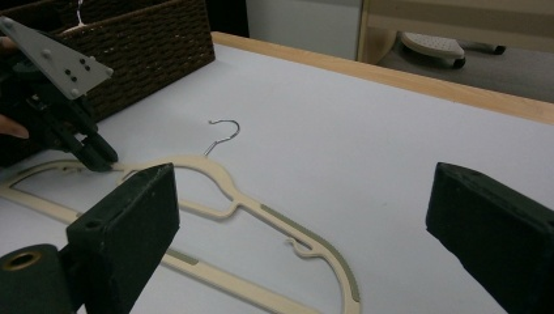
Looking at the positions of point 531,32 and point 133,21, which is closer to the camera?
point 133,21

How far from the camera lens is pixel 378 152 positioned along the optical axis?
331 millimetres

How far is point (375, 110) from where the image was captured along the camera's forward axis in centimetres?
39.2

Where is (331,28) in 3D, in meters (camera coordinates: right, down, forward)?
(0.288, -0.677, 1.491)

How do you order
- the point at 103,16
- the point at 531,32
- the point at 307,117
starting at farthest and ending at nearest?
the point at 531,32, the point at 103,16, the point at 307,117

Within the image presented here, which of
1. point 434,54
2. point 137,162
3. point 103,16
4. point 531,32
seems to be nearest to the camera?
point 137,162

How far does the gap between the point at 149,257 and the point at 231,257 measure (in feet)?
0.596

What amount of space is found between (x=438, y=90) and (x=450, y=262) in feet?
1.018

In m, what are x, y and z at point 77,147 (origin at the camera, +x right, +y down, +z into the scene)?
(-0.221, -0.010, 0.313)

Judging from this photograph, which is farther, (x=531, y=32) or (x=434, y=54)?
(x=434, y=54)

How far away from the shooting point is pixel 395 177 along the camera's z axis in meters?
0.301

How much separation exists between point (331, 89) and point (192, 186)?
10.19 inches

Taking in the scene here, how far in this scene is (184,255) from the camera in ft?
0.819

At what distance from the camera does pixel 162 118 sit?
1.375 feet

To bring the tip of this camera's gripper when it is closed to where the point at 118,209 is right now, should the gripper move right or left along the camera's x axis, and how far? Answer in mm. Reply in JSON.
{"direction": "left", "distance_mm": 46}

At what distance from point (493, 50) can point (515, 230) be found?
2.251 metres

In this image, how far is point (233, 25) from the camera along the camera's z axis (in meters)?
1.571

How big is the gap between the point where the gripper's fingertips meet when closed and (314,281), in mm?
148

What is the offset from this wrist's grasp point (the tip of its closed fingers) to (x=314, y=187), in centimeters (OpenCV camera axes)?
(3.1, 2.6, 18.6)

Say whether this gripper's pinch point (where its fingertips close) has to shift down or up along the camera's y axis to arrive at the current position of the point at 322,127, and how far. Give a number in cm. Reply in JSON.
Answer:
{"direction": "up", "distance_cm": 4.5}

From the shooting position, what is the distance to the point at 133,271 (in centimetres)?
6.9

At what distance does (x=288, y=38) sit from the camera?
165.2 cm

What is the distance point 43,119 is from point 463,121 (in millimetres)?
480

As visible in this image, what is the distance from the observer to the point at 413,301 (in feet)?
0.688

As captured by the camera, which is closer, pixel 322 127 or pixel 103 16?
pixel 322 127

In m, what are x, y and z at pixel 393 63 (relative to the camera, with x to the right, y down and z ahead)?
(0.729, -0.579, 1.757)

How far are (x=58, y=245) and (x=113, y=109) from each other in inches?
9.00
